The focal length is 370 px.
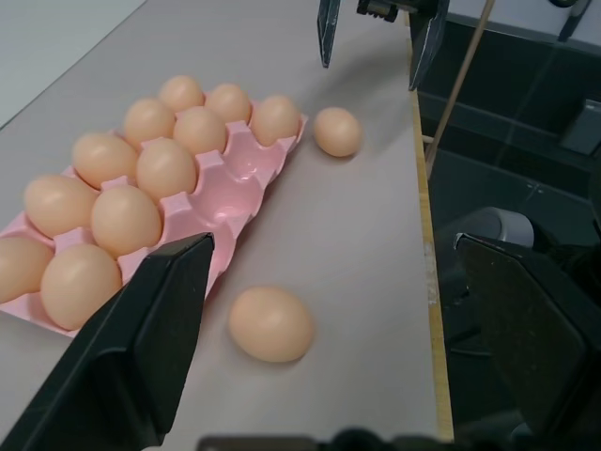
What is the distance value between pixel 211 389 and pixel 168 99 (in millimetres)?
228

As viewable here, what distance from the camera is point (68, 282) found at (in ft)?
0.609

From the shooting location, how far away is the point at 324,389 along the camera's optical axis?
0.195 meters

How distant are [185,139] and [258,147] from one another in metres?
0.056

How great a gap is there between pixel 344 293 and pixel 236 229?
78 millimetres

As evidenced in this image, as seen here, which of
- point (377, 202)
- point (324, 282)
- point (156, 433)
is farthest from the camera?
point (377, 202)

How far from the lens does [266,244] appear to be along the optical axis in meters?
0.257

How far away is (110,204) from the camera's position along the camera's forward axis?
0.212m

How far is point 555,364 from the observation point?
0.215 ft

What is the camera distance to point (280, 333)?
0.183 m

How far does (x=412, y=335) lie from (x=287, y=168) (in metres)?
0.164

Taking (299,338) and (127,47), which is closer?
(299,338)

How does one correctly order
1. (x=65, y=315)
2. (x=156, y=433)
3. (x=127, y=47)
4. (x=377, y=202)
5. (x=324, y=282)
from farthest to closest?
(x=127, y=47) → (x=377, y=202) → (x=324, y=282) → (x=65, y=315) → (x=156, y=433)

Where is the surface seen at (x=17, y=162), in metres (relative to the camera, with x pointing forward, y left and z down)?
(0.303, 0.234, -0.054)

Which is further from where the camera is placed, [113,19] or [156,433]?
[113,19]

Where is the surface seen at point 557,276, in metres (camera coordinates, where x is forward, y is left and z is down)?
(0.072, -0.051, 0.010)

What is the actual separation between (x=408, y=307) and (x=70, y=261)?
19.2cm

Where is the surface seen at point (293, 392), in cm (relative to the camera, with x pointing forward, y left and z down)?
(19.4, 0.3, 8.7)

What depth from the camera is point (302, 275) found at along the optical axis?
24.1 cm

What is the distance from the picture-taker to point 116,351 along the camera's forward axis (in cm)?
5.7

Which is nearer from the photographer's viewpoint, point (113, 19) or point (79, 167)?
point (79, 167)

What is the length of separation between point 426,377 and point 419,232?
0.104 m

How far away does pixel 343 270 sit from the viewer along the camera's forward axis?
0.803ft
